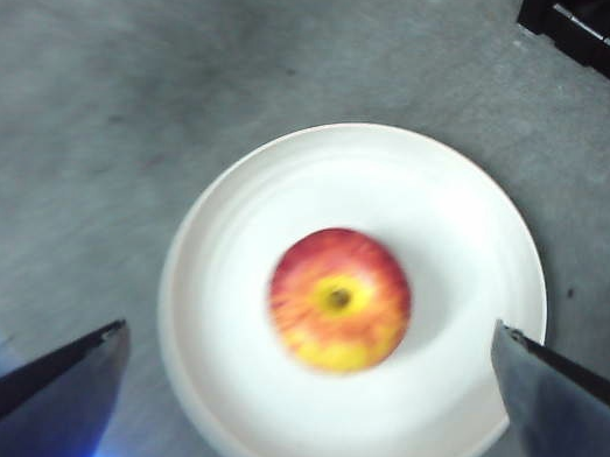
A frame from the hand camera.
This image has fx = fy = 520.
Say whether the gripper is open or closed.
Wide open.
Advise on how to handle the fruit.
Grip it gently around its sides so that it doesn't bruise or roll away.
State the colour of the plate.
The plate is white.
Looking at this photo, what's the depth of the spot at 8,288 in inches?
13.1
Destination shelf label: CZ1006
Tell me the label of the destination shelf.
The destination shelf label is CZ1006.
